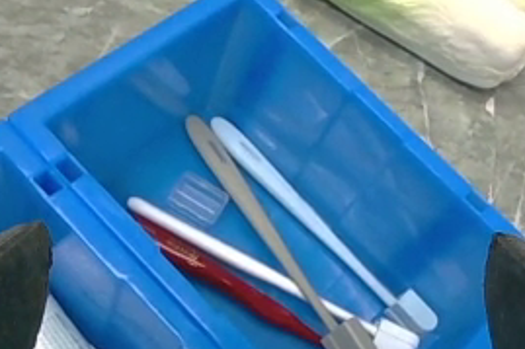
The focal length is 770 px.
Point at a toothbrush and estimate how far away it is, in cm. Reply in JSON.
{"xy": [408, 309], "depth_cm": 44.1}
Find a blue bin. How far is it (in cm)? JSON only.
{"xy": [235, 59], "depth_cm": 43.9}
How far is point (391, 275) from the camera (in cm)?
45.8
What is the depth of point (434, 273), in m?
0.431
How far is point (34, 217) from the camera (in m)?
0.341
